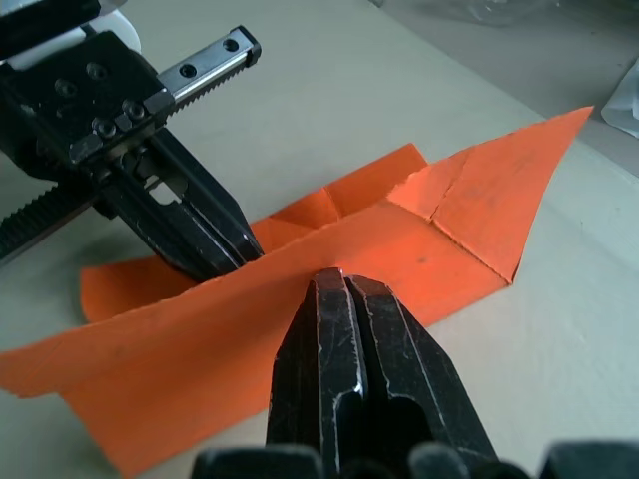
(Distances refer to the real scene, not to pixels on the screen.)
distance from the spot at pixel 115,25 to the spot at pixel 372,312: 12.9 centimetres
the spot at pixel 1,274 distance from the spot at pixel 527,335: 19.8 centimetres
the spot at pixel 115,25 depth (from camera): 13.0 centimetres
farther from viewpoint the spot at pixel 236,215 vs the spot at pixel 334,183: The spot at pixel 334,183
